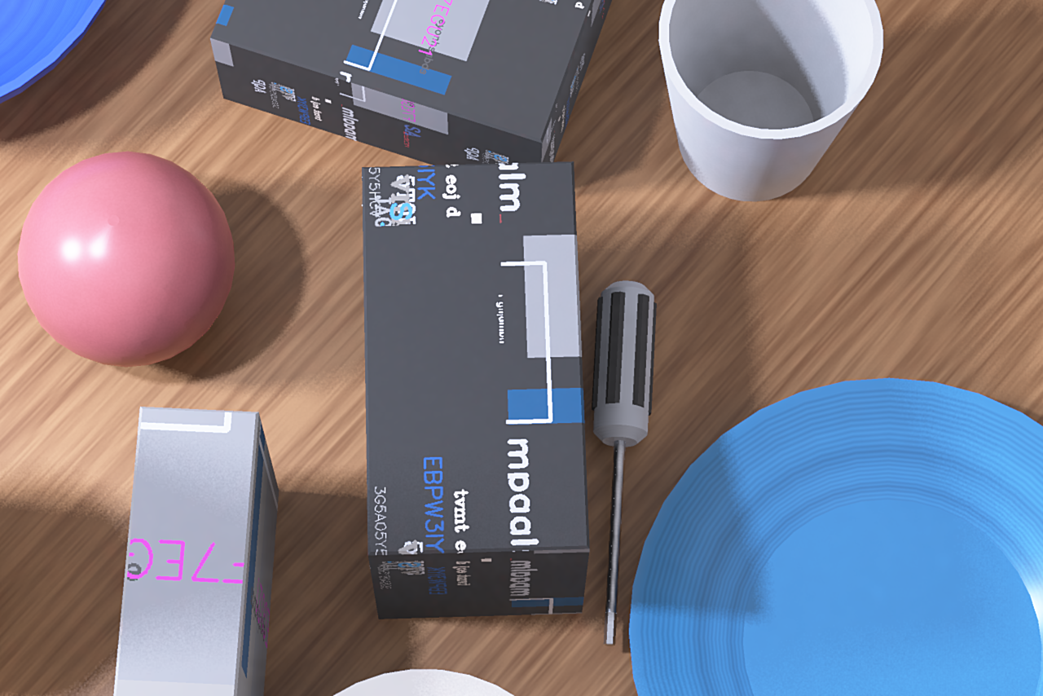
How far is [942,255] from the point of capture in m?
0.947

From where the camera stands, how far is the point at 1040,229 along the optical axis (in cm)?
95.0

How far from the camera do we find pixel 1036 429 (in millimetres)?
910

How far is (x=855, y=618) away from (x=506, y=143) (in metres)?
0.183

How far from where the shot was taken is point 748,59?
95.7 cm

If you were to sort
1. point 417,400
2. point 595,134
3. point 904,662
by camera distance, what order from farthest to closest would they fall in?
point 595,134 → point 904,662 → point 417,400

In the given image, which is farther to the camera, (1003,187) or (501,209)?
(1003,187)

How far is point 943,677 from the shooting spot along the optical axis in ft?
2.948

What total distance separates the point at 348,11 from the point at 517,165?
89 millimetres

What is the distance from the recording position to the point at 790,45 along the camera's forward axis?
37.13 inches

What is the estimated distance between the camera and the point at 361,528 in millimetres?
916

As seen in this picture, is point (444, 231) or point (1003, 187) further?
point (1003, 187)

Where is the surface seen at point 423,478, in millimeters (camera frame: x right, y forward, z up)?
(-28, 838, -37)

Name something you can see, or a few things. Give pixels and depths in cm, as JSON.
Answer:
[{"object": "cup", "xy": [764, 85], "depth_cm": 96.1}, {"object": "ball", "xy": [125, 258], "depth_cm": 87.6}]

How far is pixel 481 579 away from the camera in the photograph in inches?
33.97

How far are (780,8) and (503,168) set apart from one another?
4.67 inches

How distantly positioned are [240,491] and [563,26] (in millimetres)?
190

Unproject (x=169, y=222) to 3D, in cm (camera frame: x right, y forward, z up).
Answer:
(-10.6, 88.1, 3.8)
